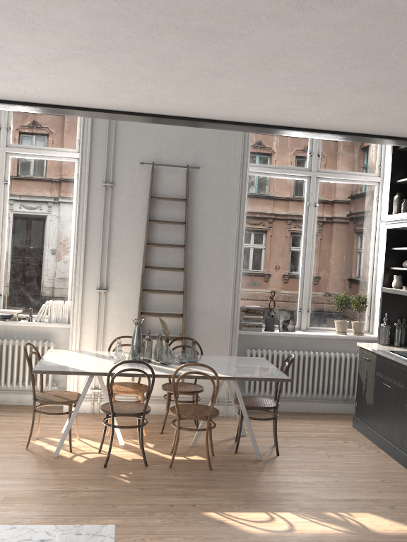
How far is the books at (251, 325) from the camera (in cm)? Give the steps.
Endpoints: (239, 326), (263, 325)
Physical span ≈ 28.3 cm
Span in pixels = √((263 - 239)² + (326 - 325)²) = 24 px
Focal length ≈ 630 px
Distance from the camera = focal length · physical span / span in pixels = 630 · 28.3 / 24 = 742.9 cm
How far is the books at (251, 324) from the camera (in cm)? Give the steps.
Endpoints: (239, 324), (263, 324)
Physical span ≈ 28.1 cm
Span in pixels = 263 - 239 = 24 px
Distance from the camera = focal length · physical span / span in pixels = 630 · 28.1 / 24 = 737.6 cm
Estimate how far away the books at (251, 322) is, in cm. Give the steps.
Endpoints: (240, 323), (263, 322)
Physical span ≈ 27.8 cm
Span in pixels = √((263 - 240)² + (323 - 322)²) = 23 px
Distance from the camera = focal length · physical span / span in pixels = 630 · 27.8 / 23 = 761.5 cm
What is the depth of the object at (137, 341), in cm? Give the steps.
Endpoints: (137, 318), (136, 360)
Physical span ≈ 39.7 cm
Span in pixels = √((137 - 136)² + (360 - 318)²) = 42 px
Distance from the camera = focal length · physical span / span in pixels = 630 · 39.7 / 42 = 595.5 cm
